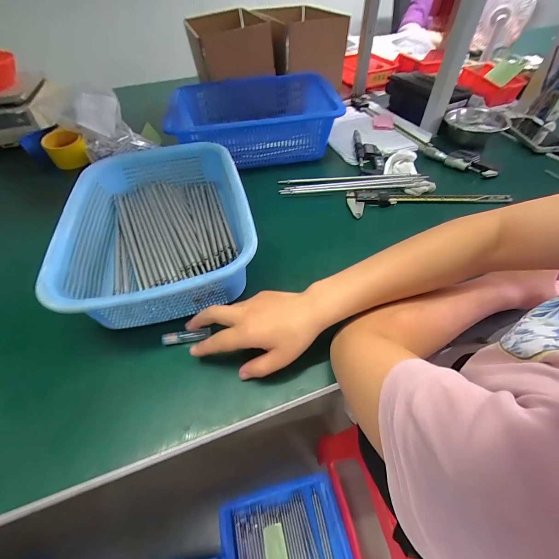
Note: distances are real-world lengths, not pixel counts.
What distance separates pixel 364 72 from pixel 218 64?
0.427 m

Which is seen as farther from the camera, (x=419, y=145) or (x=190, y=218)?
(x=419, y=145)

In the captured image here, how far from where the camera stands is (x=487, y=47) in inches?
31.05

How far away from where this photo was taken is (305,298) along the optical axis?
0.935 feet

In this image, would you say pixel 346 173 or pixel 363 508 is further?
pixel 363 508

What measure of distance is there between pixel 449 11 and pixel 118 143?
92.4cm

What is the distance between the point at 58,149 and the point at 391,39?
0.946 m

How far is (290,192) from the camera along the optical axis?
528mm

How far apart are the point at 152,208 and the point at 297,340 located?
335 mm

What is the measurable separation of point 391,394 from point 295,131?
0.492m

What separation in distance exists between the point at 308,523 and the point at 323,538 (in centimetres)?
4.9

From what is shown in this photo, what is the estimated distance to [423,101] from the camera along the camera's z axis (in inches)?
23.93

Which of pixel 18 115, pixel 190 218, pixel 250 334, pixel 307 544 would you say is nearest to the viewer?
pixel 250 334

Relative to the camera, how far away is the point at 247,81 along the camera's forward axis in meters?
0.647

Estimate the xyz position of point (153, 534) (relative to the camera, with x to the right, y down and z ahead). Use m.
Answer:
(-0.381, 0.772, 0.826)

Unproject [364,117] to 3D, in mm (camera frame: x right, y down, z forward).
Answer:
(230, -435, 735)

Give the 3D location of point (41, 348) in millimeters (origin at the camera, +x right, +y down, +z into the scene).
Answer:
(-414, 121, 476)

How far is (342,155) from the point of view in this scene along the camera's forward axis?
0.611 meters

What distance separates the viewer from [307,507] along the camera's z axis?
0.785 meters

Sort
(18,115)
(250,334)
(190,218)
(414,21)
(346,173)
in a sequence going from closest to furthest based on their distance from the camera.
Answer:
(250,334), (190,218), (346,173), (18,115), (414,21)

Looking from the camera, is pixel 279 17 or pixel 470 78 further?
pixel 470 78

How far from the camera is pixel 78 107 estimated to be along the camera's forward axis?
610 mm

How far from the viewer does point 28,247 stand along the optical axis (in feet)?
1.779
